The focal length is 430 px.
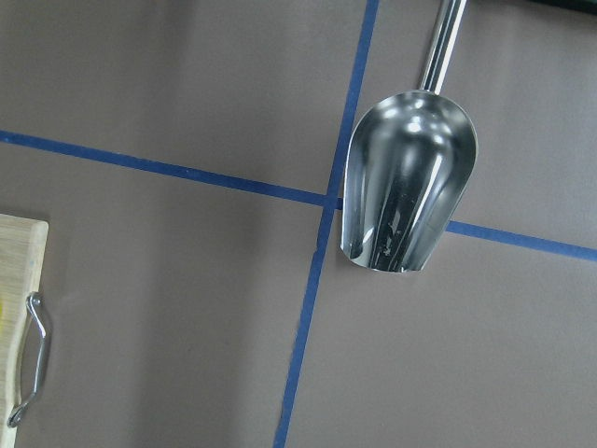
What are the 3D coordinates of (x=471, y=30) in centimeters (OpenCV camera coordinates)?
(14.4, -16.2, 36.2)

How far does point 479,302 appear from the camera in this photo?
0.368 metres

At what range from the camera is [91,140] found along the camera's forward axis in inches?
14.70

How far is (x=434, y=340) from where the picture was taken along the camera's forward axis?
37.0 centimetres

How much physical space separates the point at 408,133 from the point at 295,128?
9.5 centimetres

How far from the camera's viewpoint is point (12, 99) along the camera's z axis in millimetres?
374

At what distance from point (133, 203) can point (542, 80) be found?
0.363 m

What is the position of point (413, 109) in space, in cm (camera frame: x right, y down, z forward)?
(8.7, -8.6, 32.8)

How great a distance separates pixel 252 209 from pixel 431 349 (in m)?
0.195

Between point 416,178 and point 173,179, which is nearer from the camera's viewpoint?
point 416,178

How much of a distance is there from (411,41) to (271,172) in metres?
0.162

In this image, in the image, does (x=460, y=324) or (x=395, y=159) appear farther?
(x=460, y=324)

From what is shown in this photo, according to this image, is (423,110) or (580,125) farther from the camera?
(580,125)

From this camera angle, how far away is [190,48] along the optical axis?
370mm

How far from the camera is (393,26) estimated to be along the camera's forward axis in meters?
0.365

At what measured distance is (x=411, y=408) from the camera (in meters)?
0.371

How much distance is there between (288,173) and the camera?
0.370m

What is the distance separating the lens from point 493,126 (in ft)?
1.192

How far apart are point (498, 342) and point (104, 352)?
0.341 m

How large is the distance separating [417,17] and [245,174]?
196 millimetres

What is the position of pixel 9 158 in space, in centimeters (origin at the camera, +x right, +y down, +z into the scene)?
(-25.3, -5.6, 37.6)
